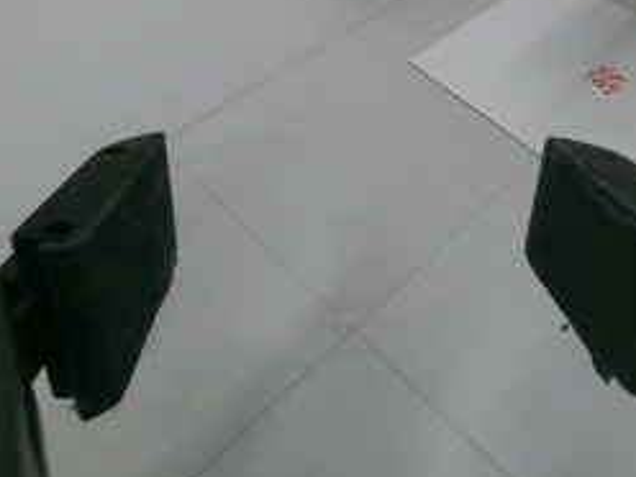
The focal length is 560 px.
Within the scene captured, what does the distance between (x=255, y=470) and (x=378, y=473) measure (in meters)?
0.03

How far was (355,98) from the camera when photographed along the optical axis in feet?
0.68

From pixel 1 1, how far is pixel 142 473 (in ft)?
0.66

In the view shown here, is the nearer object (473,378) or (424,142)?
(473,378)

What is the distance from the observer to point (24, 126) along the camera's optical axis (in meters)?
0.19

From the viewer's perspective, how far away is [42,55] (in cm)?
21.0

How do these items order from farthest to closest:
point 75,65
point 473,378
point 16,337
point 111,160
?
point 75,65, point 473,378, point 111,160, point 16,337

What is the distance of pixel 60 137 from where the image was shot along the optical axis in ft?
0.62

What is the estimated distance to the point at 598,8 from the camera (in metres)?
0.25

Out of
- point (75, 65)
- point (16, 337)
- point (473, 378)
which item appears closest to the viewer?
point (16, 337)

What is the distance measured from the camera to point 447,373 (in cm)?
15.3

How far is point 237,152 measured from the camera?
0.624 feet

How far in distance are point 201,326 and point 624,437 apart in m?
0.12

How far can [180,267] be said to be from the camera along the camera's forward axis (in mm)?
165

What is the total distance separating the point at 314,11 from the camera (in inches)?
9.24

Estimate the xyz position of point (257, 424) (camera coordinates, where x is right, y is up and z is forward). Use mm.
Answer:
(-15, -47, 142)

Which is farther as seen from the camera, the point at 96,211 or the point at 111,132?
the point at 111,132

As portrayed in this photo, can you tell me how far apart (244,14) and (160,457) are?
0.17 meters

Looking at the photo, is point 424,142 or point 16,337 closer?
point 16,337

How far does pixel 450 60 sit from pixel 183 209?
4.87 inches

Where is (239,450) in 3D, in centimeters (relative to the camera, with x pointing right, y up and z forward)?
(-1.9, -5.2, 13.9)

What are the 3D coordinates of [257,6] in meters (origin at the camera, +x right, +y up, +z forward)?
(-0.026, 0.099, 0.234)

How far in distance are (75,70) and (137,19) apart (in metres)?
0.04
